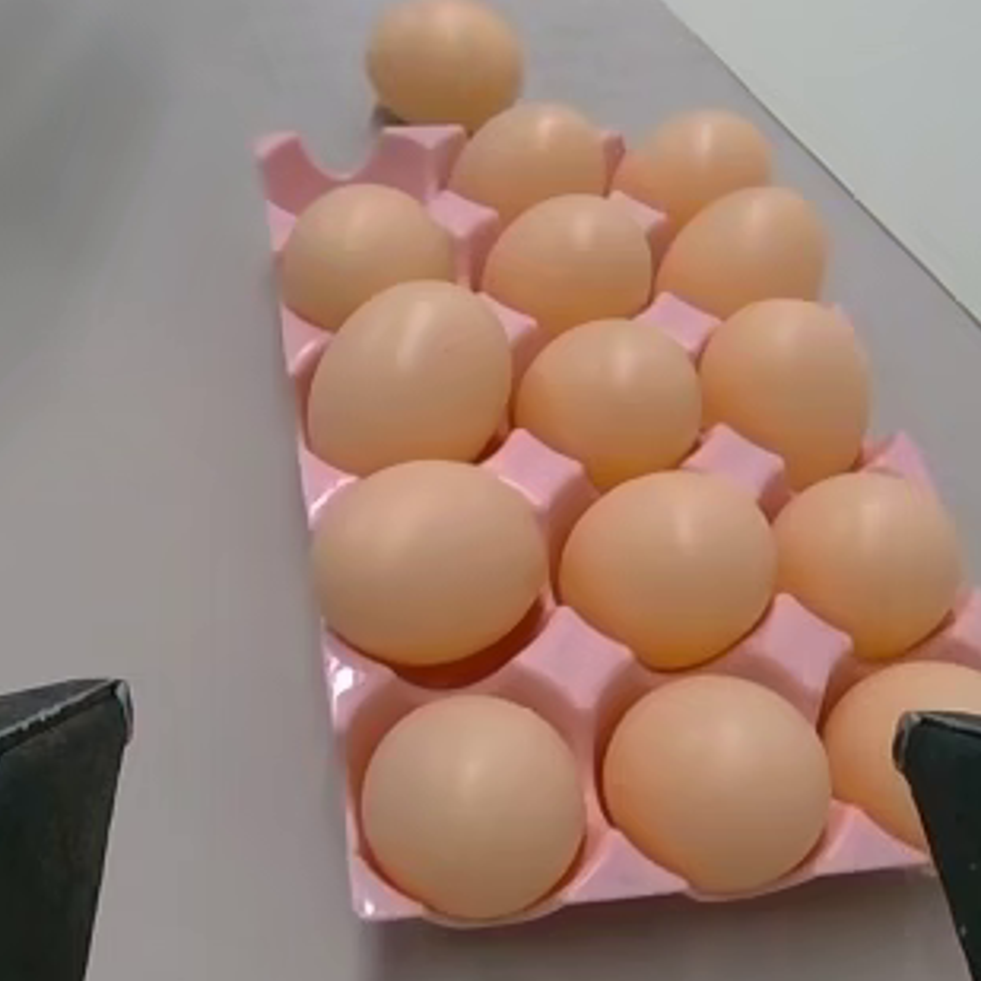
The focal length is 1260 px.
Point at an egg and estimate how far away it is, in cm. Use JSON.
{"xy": [449, 55], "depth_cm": 37.6}
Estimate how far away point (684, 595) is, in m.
0.240
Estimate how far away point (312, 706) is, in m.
0.267
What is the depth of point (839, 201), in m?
0.405
